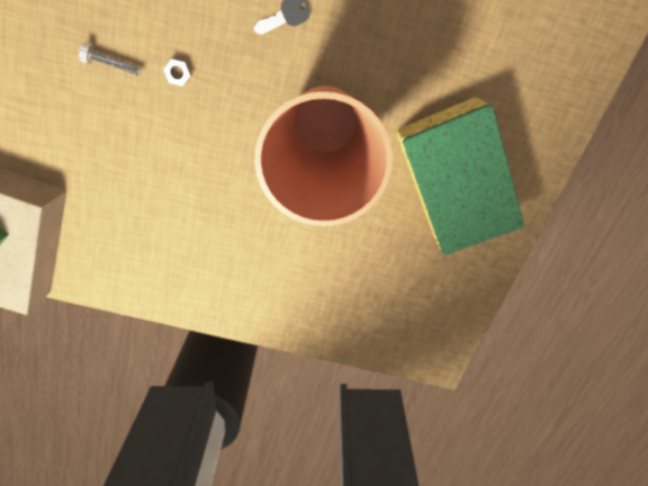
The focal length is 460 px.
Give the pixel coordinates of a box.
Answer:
[27, 240]

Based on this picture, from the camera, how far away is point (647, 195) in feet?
3.633

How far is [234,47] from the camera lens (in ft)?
1.073

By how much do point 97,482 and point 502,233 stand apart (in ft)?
5.810

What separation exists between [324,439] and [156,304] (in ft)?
4.024

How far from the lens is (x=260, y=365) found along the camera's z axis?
1.358m

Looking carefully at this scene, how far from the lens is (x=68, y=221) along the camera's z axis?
1.277ft

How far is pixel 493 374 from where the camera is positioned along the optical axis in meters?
1.362

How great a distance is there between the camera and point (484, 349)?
132.2 centimetres

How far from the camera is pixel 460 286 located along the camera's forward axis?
16.27 inches

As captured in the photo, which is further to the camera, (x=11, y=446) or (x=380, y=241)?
(x=11, y=446)

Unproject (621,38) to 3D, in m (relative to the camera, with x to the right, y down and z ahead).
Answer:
(0.211, -0.145, 0.321)

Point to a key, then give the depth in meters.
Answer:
[286,14], 0.314 meters

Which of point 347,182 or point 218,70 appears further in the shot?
point 218,70

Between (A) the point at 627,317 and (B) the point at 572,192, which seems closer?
(B) the point at 572,192

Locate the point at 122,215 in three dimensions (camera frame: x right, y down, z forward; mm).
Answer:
(-171, -23, 386)

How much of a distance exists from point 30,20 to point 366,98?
244 mm

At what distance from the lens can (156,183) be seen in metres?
0.373

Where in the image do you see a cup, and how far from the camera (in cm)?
(323, 158), 34.6 cm

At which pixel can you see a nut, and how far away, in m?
(173, 77), 0.332 m

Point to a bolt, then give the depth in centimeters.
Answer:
(91, 55), 32.2 centimeters

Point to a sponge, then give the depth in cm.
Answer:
(462, 174), 32.9 cm

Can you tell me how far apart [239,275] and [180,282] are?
5.5cm
